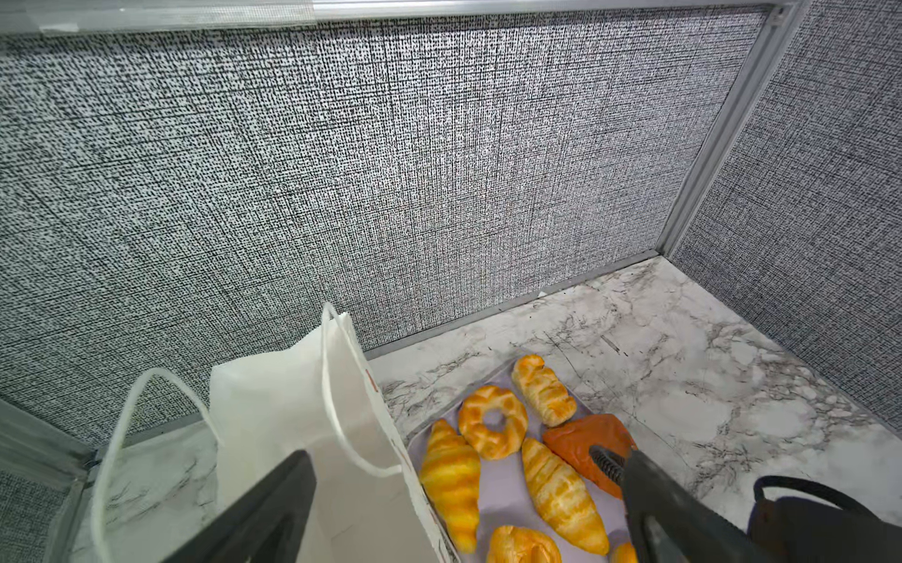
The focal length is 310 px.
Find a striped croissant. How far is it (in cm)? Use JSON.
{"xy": [562, 501], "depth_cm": 38.6}
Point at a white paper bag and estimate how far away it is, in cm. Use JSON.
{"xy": [289, 401], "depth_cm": 25.7}
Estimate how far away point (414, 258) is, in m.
0.541
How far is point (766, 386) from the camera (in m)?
0.536
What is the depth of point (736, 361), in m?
0.570
